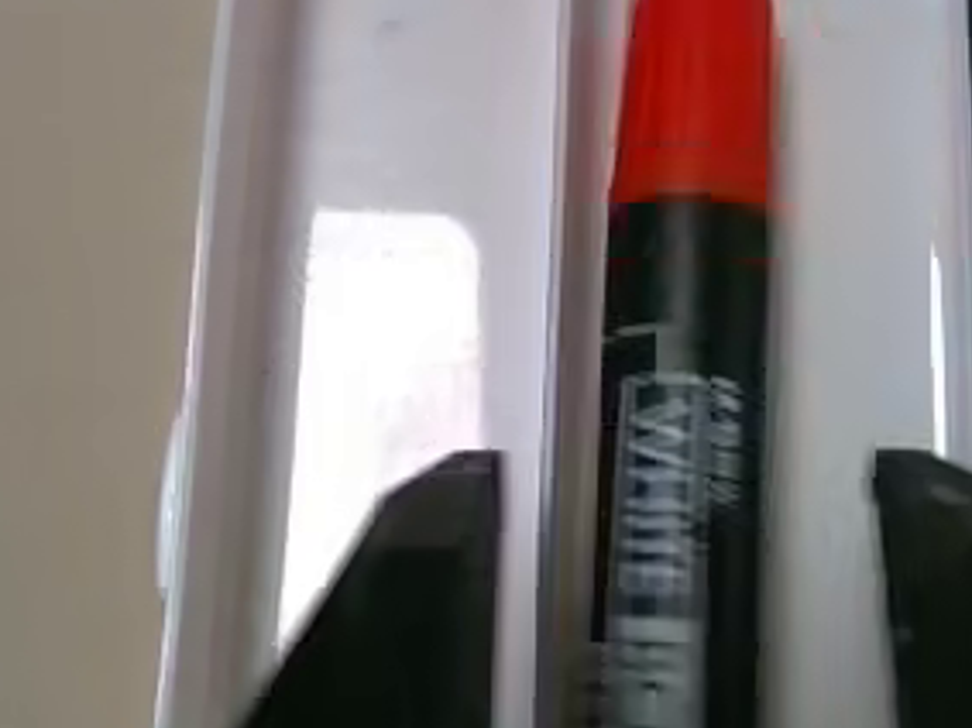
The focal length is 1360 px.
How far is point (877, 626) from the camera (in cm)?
14.2
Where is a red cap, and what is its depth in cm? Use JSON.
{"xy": [705, 29], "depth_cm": 14.3}
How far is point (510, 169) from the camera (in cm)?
15.4
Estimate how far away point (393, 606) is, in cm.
10.2
